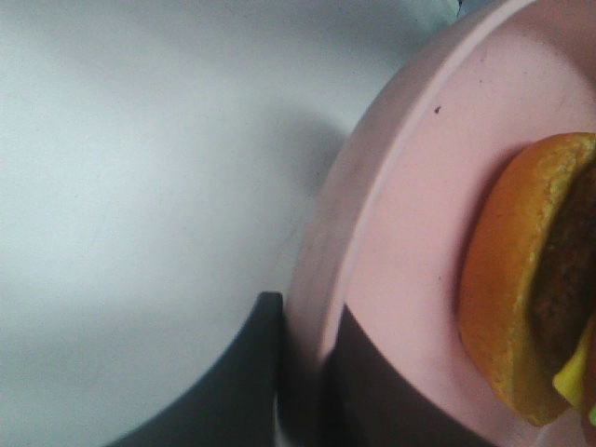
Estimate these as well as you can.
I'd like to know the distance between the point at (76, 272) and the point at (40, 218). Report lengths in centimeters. About 2.4cm
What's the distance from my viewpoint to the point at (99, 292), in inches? About 7.1in
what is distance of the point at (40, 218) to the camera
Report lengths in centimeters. About 16.3cm
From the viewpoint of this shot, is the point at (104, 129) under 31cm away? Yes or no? Yes
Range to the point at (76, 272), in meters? About 0.173m
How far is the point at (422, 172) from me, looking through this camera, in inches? About 5.1in
